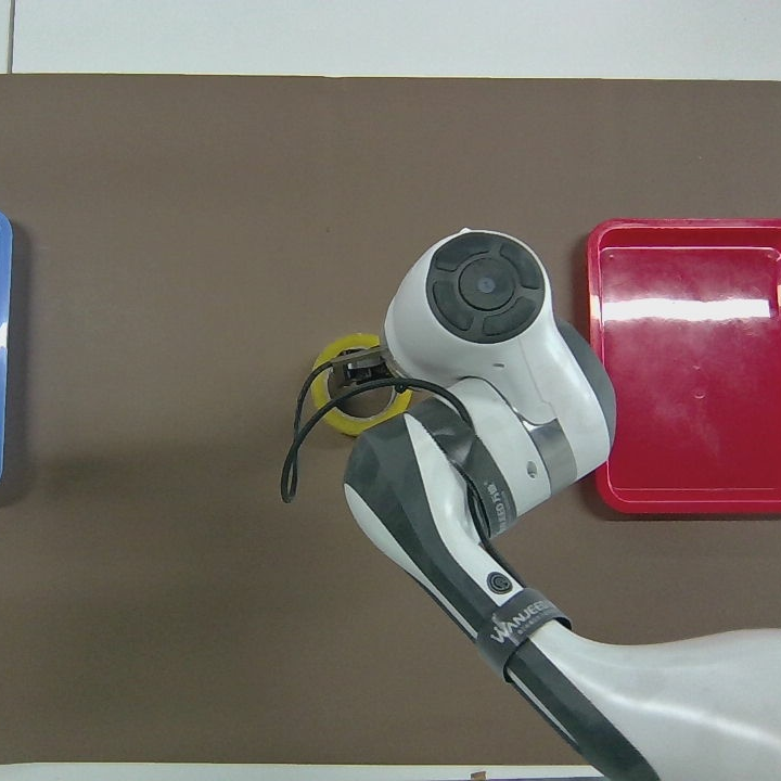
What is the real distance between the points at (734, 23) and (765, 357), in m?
0.42
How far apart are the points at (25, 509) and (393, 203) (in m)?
0.55
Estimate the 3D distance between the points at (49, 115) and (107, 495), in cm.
45.9
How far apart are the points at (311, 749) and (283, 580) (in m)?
0.18
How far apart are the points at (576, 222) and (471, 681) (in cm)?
54.1
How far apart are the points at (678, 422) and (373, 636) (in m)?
0.42
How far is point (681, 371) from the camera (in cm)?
85.1
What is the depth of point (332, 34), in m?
0.91
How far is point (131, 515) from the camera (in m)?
0.84
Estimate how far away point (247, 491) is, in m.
0.84
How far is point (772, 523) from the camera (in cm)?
84.1
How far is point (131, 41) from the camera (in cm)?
91.1
